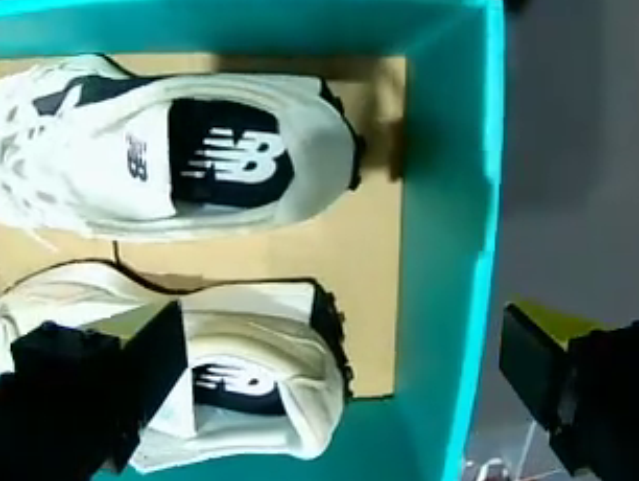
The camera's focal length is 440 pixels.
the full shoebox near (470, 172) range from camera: 7.1 inches
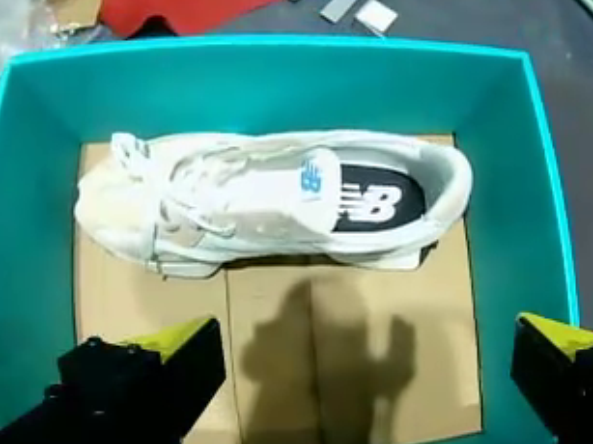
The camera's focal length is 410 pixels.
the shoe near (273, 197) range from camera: 9.5 inches
